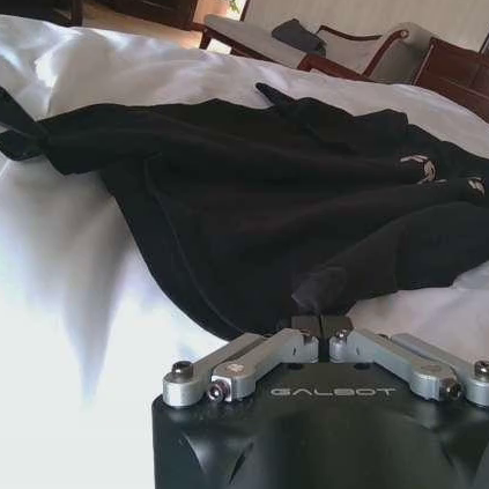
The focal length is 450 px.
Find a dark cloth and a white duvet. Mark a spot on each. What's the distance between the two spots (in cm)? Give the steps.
Dark cloth: at (291, 34), depth ≈ 393.5 cm
White duvet: at (58, 336), depth ≈ 23.1 cm
Gap in the image plane ≈ 167.9 cm
Depth gap = 393.5 − 23.1 = 370.4 cm
Distance = √(gap in the image plane² + depth gap²) = √(167.9² + 370.4²) = 406.7 cm
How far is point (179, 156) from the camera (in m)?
0.353
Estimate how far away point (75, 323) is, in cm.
23.9
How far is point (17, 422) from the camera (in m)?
0.199
